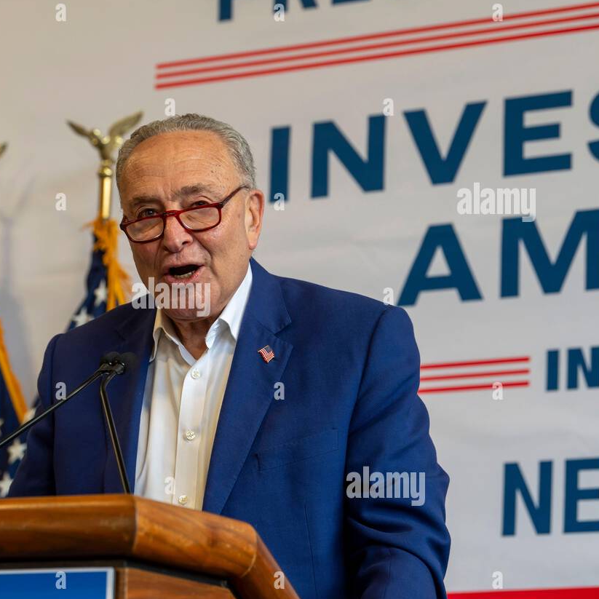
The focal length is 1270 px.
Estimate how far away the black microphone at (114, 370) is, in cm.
251.0
